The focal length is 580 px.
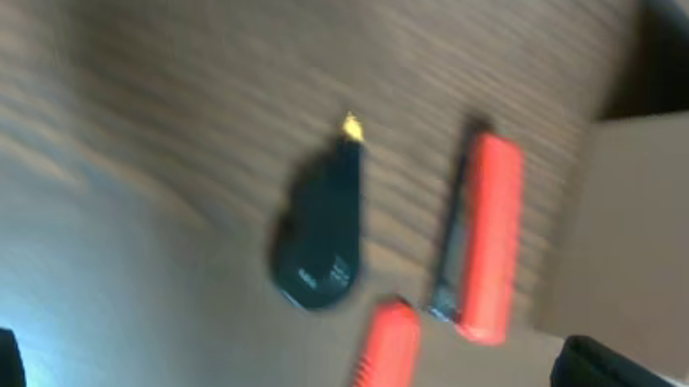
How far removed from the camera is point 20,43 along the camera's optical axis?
23.7 centimetres

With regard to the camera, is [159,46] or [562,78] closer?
[159,46]

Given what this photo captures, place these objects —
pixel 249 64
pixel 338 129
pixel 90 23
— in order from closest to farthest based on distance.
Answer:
pixel 90 23
pixel 249 64
pixel 338 129

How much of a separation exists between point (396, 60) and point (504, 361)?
184 millimetres

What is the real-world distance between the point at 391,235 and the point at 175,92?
0.137m

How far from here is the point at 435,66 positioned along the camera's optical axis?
0.328 meters

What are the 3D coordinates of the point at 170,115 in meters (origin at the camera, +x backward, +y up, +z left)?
(-0.266, 0.037, 0.083)

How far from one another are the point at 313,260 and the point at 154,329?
3.21 inches

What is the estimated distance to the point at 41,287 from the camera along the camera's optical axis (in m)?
0.244

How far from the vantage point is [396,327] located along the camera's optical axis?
1.017 feet

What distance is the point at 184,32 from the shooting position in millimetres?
268

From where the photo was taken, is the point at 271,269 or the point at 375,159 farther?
the point at 375,159

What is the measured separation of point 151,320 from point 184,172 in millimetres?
71

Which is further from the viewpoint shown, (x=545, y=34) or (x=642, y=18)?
(x=642, y=18)

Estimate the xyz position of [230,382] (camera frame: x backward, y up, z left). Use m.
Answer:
(-0.281, -0.092, 0.056)

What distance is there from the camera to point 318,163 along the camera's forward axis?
0.979 ft

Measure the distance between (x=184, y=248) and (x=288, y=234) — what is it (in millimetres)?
51

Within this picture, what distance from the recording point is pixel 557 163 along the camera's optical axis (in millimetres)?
365

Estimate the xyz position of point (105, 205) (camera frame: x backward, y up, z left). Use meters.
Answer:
(-0.254, -0.006, 0.110)

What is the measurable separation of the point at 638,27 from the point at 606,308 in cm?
19.3

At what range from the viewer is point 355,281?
0.288 m

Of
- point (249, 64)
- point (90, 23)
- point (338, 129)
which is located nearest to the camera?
point (90, 23)

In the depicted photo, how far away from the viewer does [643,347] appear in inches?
11.38
